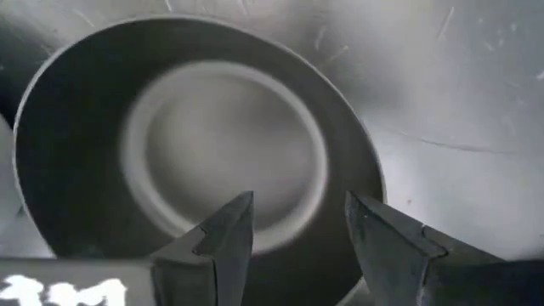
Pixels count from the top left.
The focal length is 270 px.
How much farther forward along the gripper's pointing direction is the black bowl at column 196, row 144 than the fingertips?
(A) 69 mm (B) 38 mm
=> (A)
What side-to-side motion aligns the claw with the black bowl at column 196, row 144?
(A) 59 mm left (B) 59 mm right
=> (A)
